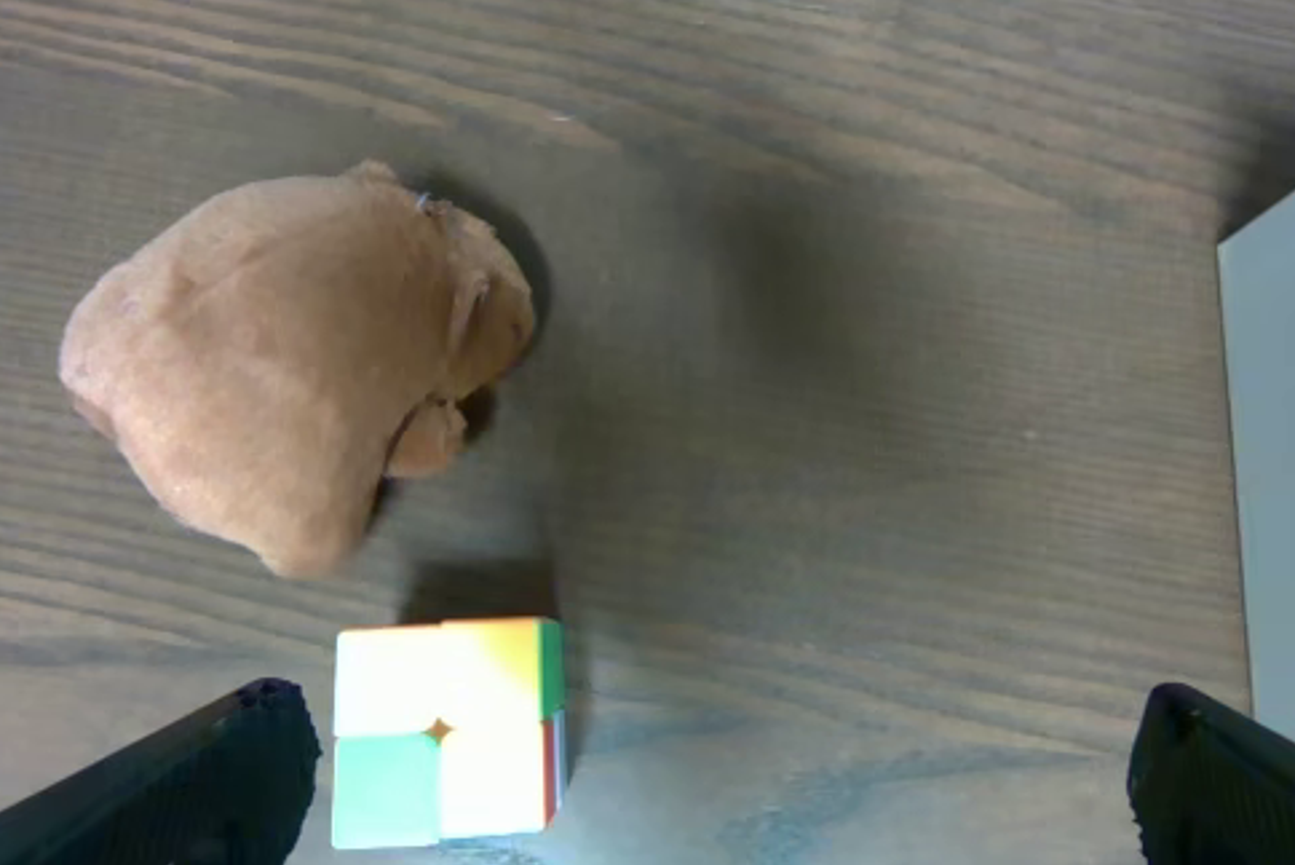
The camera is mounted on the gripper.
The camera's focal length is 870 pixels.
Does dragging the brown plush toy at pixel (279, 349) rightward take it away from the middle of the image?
No
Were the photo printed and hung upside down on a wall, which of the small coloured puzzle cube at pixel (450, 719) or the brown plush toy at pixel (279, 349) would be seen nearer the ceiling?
The small coloured puzzle cube
